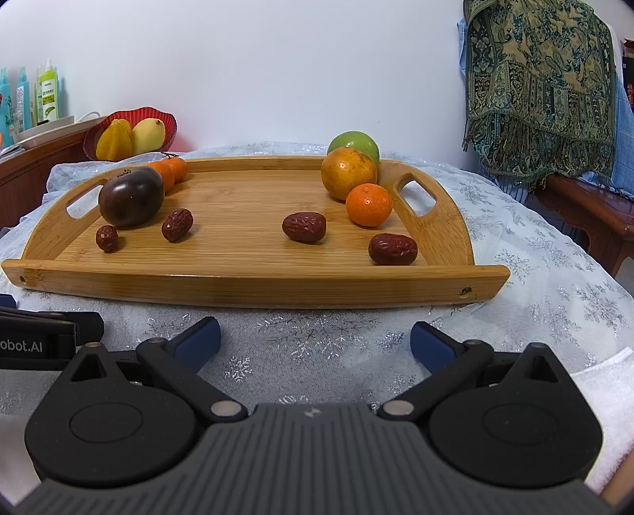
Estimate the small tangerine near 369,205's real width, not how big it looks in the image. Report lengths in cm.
That'd be about 3.6 centimeters.
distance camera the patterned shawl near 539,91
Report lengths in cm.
Somewhere near 48.1 centimeters.
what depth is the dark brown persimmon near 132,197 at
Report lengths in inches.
Looks like 8.0 inches.
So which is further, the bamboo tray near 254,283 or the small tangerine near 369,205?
The small tangerine is further.
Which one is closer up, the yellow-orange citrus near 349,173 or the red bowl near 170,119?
The yellow-orange citrus is nearer.
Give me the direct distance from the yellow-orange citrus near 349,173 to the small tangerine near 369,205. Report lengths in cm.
It's about 4.5 centimeters.
